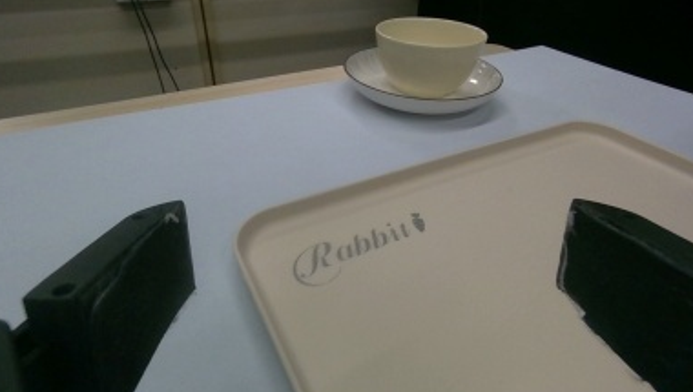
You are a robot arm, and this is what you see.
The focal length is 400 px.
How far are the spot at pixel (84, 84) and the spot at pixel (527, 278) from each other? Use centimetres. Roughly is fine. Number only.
149
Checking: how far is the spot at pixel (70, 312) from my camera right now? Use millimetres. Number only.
56
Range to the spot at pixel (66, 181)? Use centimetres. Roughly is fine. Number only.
31
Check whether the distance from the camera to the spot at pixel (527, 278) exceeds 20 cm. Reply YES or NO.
YES
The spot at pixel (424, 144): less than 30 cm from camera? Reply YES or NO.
NO
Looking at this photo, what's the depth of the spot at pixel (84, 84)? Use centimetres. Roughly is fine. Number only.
128
